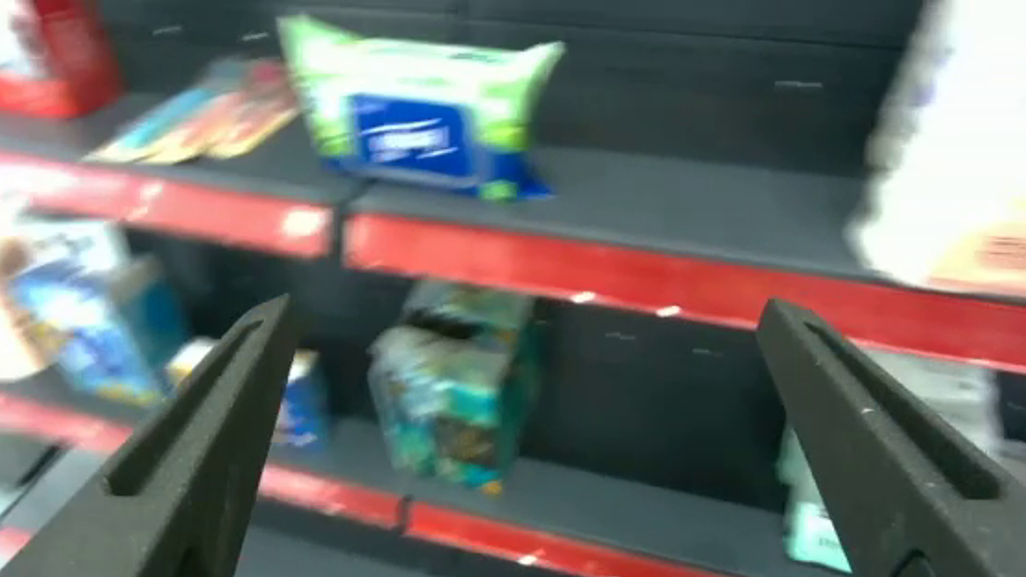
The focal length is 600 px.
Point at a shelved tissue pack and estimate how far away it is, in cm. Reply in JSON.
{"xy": [419, 107], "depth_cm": 40.4}
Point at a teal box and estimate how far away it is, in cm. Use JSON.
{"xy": [453, 376], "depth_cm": 58.2}
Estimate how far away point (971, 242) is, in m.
0.336
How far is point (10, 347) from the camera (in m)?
0.756
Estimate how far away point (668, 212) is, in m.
0.420
